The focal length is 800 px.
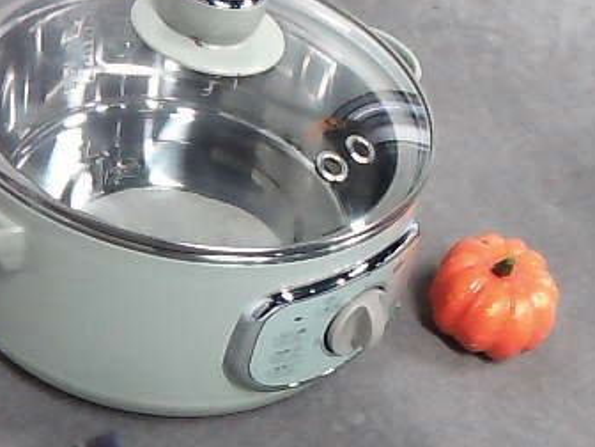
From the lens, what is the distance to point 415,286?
1.767 ft

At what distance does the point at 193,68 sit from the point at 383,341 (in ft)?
0.69

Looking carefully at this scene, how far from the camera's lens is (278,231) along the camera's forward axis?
508 mm

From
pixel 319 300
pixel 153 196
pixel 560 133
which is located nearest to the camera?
pixel 319 300

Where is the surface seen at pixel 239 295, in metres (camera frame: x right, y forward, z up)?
(-0.025, 0.348, -0.031)

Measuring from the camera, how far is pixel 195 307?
1.148 feet

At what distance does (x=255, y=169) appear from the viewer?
50.4 cm

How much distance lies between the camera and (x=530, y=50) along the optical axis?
32.21 inches

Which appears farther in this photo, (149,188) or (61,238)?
(149,188)

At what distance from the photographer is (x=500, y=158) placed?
67.1cm

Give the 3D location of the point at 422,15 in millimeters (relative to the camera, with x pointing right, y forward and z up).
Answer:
(126, 821, 209)

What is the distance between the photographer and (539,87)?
769 millimetres

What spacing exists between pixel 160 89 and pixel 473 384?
10.01 inches

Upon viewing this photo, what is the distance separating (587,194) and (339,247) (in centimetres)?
37.9

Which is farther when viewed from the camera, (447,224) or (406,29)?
(406,29)

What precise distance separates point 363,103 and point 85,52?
0.15 meters

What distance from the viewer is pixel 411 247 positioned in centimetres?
41.1
